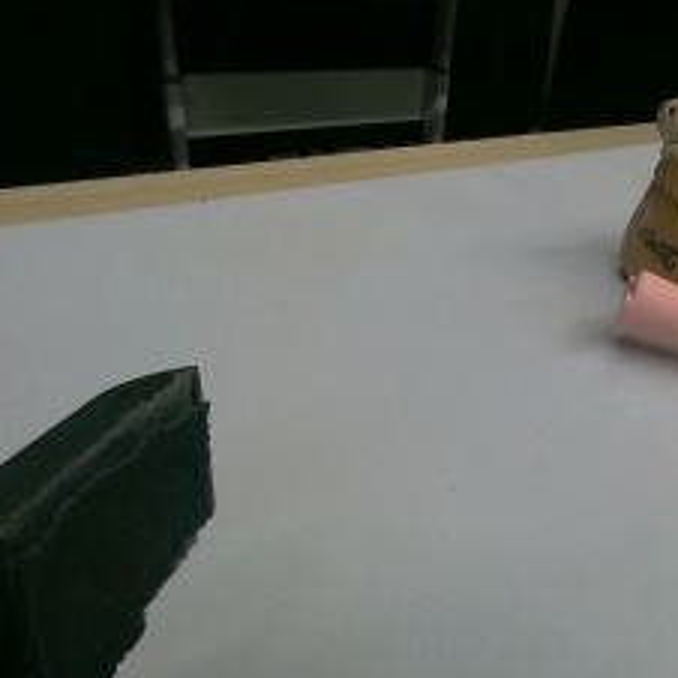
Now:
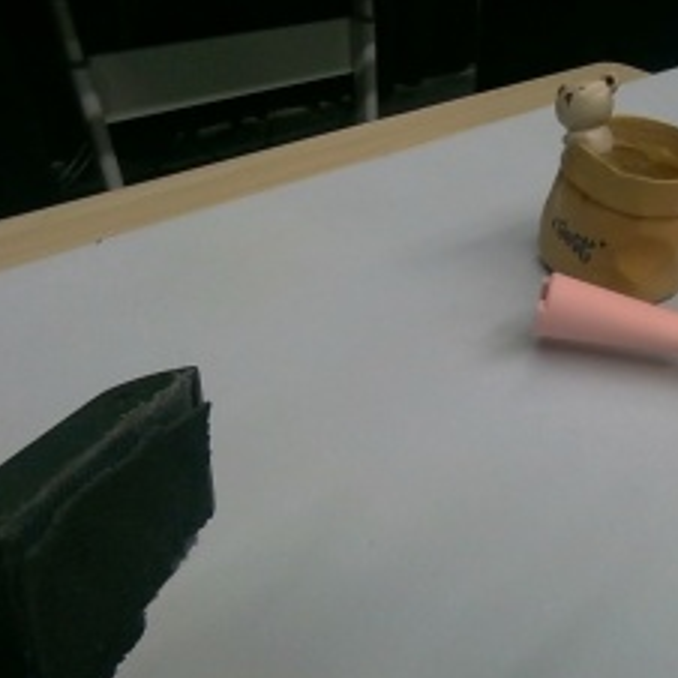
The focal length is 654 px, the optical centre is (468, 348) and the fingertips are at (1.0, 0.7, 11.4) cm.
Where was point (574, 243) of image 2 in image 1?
[660, 252]
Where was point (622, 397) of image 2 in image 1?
out of view
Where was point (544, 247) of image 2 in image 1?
[626, 259]
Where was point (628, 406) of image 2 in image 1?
out of view
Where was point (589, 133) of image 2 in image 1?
out of view
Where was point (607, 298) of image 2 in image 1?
out of view
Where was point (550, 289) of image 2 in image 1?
[639, 284]
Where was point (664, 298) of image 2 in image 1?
out of view
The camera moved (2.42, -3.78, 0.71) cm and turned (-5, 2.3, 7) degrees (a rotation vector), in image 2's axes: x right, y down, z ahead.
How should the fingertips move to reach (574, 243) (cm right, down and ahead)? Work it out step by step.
In image 1: (660, 252)
Lens distortion: small
With the camera's turn undone = (660, 252) rotated by (5, -2.3, -7) degrees = (618, 173)
Disparity in y = 173 - 243 = -70 px
Pixels from centre = 173 - 348 = -175 px
Depth = (focal length · move down - pixels from centre · move ahead) / disparity = (654 · (-3.78) - (-175) · 0.71) / (-70) = (-2472.12 - (-124.25)) / (-70) = -2347.87 / (-70) = 33.5 cm
Right of the camera = (x - centre x) · depth / focal length = (574 - 468) · 33.5 / 654 = 5.4 cm
Down from the camera = (y - centre y) · depth / focal length = (243 - 348) · 33.5 / 654 = -5.4 cm
From the fingertips = (right, down, depth) - fingertips = (5.4, -5.4, 33.5) - (1.0, 0.7, 11.4) = (4.4, -6.1, 22.1) cm
Between the fingers? no
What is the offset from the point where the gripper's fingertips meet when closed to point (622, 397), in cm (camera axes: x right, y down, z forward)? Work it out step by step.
In image 1: out of view, so can't triangulate
Depth ≈ 29.6 cm
Right of the camera = (x - centre x) · depth / focal length = (622 - 468) · 29.6 / 654 = 7.0 cm
Down from the camera = (y - centre y) · depth / focal length = (397 - 348) · 29.6 / 654 = 2.2 cm
From the fingertips = (right, down, depth) - fingertips = (7.0, 2.2, 29.6) - (1.0, 0.7, 11.4) = (6.0, 1.5, 18.2) cm
Between the fingers? no
